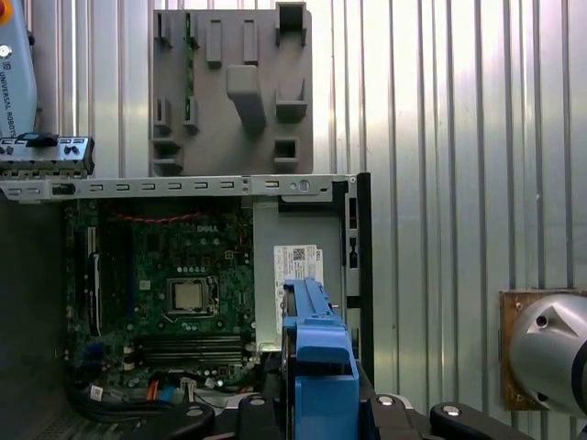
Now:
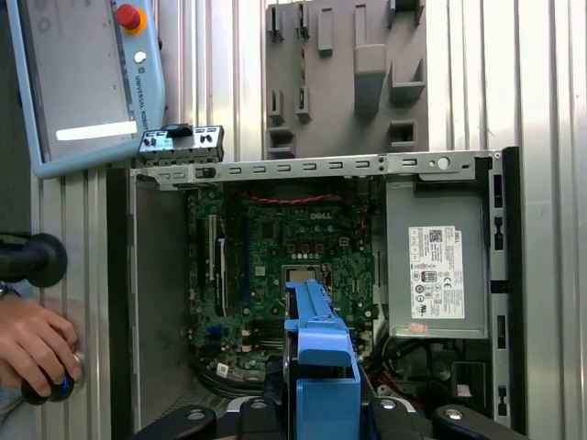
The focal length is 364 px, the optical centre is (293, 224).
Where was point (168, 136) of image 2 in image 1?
[28, 145]
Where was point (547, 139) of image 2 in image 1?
[416, 160]
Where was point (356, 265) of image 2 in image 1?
[242, 278]
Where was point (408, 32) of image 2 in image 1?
[296, 51]
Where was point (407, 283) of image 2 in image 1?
[272, 300]
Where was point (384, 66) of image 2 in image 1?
[258, 86]
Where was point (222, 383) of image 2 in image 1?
[98, 407]
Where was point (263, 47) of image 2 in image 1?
[151, 51]
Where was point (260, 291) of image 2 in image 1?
[144, 306]
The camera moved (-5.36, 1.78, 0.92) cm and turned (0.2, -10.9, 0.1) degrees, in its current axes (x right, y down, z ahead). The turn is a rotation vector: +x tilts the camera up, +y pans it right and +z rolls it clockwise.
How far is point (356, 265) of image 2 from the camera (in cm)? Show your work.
Same point in image 1: (242, 278)
Lens distortion: small
Corrected for the turn = (242, 278) rotated by (-0.2, 10.9, -0.1) degrees = (312, 279)
Disparity in x = 312 - 356 = -44 px
Pixels from centre = 312 - 293 = 19 px
Depth = (focal length × move right - pixels from centre × move ahead) / disparity = (364 × (-5.36) - 19 × 0.92) / (-44) = (-1951.04 - 17.48) / (-44) = -1968.52 / (-44) = 44.7 cm
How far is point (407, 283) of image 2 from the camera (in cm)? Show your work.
Same point in image 1: (272, 300)
Lens distortion: small
Corrected for the turn = (272, 300) rotated by (-0.2, 10.9, -0.1) degrees = (342, 302)
Disparity in x = 342 - 407 = -65 px
Pixels from centre = 342 - 293 = 49 px
Depth = (focal length × move right - pixels from centre × move ahead) / disparity = (364 × (-5.36) - 49 × 0.92) / (-65) = (-1951.04 - 45.08) / (-65) = -1996.12 / (-65) = 30.7 cm
